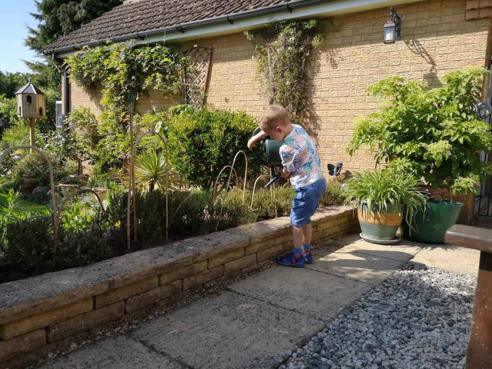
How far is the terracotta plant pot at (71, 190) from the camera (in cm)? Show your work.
Endpoints: (59, 186), (80, 186)
True size ~ 38.5 cm
Size in pixels = 80 - 59 = 21 px
Focal length ~ 370 px
Distance from the camera = focal length * true size / size in pixels = 370 * 38.5 / 21 = 678.3 cm
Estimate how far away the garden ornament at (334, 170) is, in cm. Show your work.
Endpoints: (327, 167), (342, 167)
True size ~ 23.5 cm
Size in pixels = 342 - 327 = 15 px
Distance from the camera = focal length * true size / size in pixels = 370 * 23.5 / 15 = 579.7 cm
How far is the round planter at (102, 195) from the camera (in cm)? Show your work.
Endpoints: (94, 189), (109, 189)
True size ~ 25.2 cm
Size in pixels = 109 - 94 = 15 px
Distance from the camera = focal length * true size / size in pixels = 370 * 25.2 / 15 = 621.6 cm
